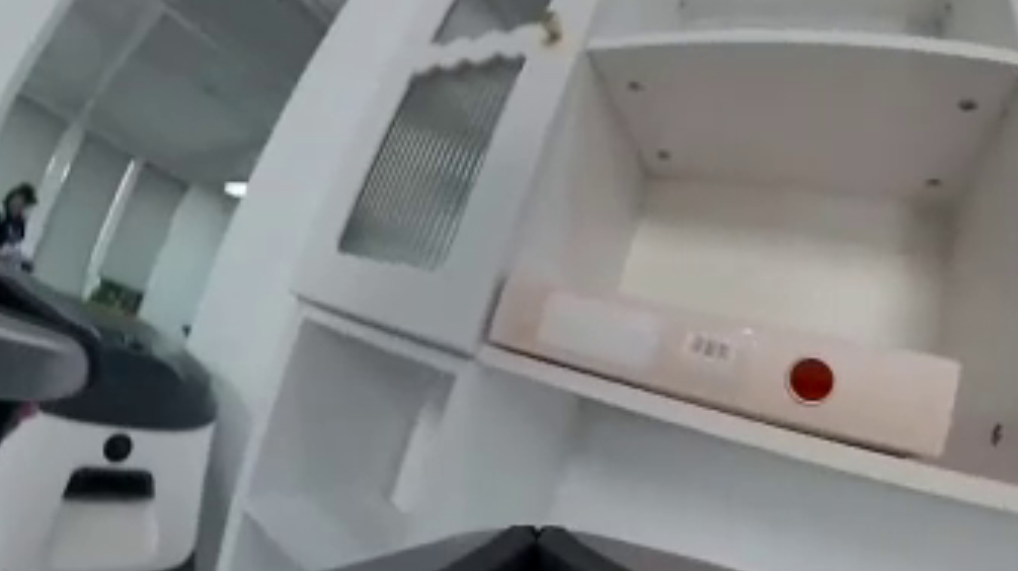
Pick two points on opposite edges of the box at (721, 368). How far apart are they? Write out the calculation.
Actual size ≈ 5.5 cm
Opposite edges: (714, 408), (732, 319)
Size in pixels = √((732 − 714)² + (408 − 319)²) = 91 px
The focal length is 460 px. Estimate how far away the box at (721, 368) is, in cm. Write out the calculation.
Distance from the camera = focal length × actual size ÷ size in pixels = 460 × 5.5 ÷ 91 = 27.8 cm
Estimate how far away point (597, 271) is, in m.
0.512
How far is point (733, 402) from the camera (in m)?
0.262
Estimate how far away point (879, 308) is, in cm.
43.1
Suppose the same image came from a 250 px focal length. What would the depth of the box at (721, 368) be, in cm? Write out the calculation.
Distance from the camera = focal length × actual size ÷ size in pixels = 250 × 5.5 ÷ 91 = 15.1 cm
